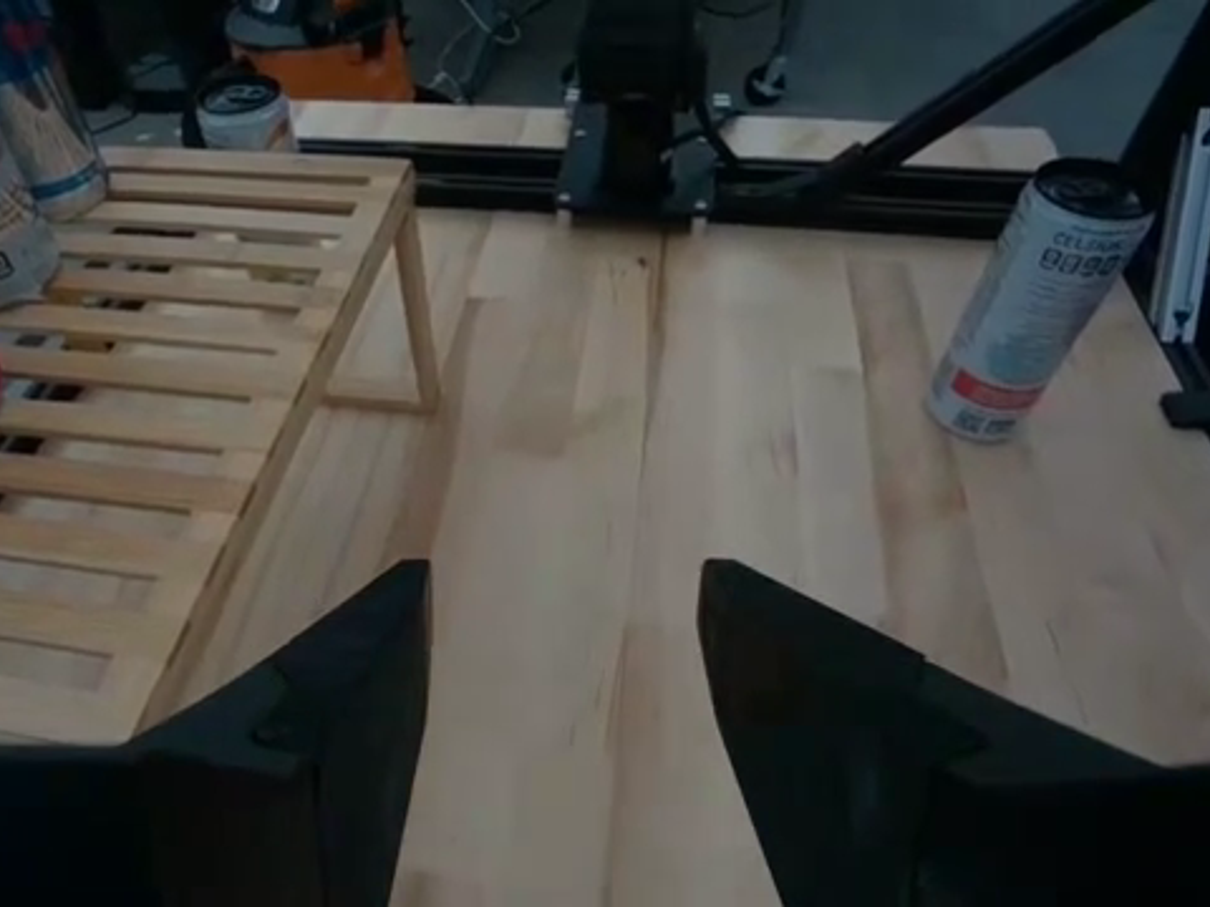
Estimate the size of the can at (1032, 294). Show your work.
Actual span ≈ 15.9 cm
Opposite edges: (949, 429), (1114, 164)
Apparent span = √((1114 − 949)² + (429 − 164)²) = 312 px
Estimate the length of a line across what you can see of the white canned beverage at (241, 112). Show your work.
Actual span ≈ 5.5 cm
Opposite edges: (197, 112), (288, 112)
Apparent span = 288 − 197 = 91 px
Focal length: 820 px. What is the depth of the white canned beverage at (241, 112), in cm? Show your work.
Distance from the camera = focal length × actual span / apparent span = 820 × 5.5 / 91 = 49.6 cm
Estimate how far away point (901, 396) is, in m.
0.52
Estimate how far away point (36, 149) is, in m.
0.37
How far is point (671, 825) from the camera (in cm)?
35.5
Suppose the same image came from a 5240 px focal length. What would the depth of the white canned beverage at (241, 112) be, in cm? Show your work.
Distance from the camera = focal length × actual span / apparent span = 5240 × 5.5 / 91 = 316.7 cm
